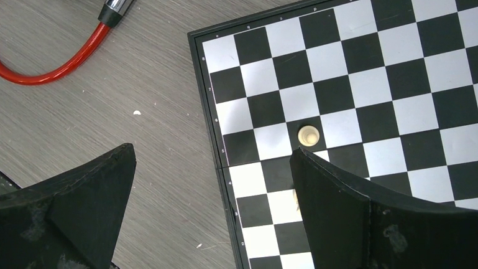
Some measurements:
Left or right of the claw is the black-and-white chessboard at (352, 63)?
Confirmed: right.
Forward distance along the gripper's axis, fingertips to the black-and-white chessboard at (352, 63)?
Looks like 13.8 cm.
